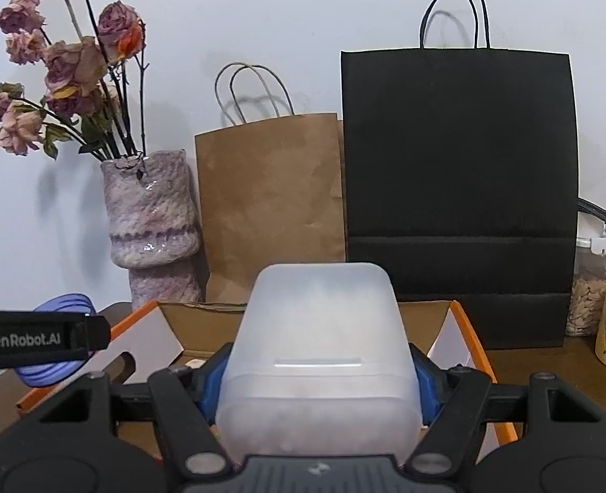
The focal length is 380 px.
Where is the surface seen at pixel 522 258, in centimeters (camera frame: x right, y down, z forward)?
(23.7, 1.2, 36.7)

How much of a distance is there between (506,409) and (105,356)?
349 millimetres

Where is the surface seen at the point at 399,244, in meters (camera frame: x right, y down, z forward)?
(0.103, -0.003, 0.405)

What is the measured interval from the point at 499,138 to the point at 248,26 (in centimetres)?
38.8

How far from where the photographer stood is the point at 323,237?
1.546ft

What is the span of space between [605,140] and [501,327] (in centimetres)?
31.8

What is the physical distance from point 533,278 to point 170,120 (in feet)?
1.837

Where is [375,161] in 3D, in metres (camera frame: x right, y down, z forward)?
(0.076, -0.090, 0.394)

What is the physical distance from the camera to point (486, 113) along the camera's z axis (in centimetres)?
34.8

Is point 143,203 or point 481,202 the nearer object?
point 481,202

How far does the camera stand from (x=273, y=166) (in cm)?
47.9

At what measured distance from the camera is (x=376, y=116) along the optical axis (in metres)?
0.384

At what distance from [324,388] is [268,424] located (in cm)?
1.6

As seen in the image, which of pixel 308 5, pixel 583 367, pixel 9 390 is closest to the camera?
pixel 583 367

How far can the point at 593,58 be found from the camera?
37.7 centimetres

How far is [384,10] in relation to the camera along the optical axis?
1.462 ft

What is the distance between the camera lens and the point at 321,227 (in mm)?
470

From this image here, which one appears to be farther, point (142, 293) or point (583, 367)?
point (142, 293)

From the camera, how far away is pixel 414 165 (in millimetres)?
383

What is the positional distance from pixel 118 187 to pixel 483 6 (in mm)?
539

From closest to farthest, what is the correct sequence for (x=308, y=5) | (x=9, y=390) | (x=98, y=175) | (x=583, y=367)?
(x=583, y=367) < (x=9, y=390) < (x=308, y=5) < (x=98, y=175)

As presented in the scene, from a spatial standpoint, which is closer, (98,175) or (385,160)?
(385,160)

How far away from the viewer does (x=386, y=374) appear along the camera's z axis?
91 mm
